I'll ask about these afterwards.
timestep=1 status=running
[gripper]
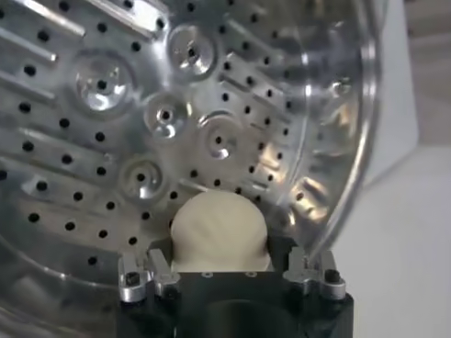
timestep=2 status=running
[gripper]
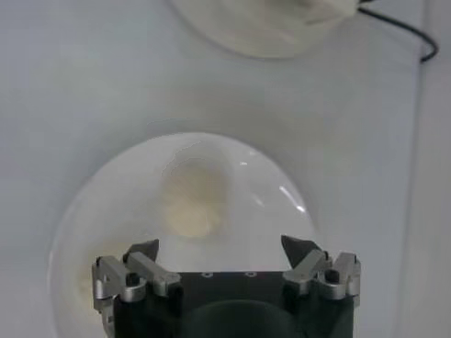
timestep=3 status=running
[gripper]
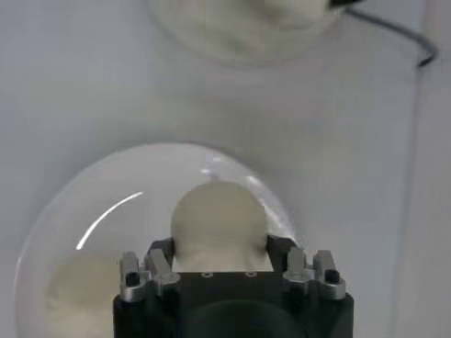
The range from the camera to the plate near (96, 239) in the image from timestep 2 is 318 millimeters.
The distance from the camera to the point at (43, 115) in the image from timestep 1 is 188 millimeters.
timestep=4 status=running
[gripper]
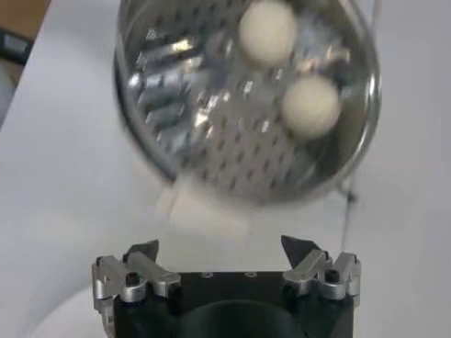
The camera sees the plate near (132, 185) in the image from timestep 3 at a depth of 329 millimeters.
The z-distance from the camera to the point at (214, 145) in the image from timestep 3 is 373 millimeters.
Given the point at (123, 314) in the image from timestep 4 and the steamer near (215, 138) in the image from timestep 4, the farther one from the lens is the steamer near (215, 138) in the image from timestep 4.
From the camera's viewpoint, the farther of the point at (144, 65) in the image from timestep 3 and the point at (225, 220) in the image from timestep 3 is the point at (144, 65) in the image from timestep 3.
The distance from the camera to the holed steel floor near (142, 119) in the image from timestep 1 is 220 millimeters.
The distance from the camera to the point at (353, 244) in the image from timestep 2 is 441 millimeters.
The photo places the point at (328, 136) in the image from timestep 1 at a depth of 271 millimeters.
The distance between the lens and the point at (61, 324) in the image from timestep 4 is 379 millimeters.
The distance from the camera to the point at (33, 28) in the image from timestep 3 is 320 millimeters.
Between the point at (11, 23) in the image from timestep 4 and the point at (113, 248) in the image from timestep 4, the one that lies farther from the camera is the point at (11, 23) in the image from timestep 4.
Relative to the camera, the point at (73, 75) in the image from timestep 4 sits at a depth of 446 millimeters.
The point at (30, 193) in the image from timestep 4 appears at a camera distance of 402 millimeters.
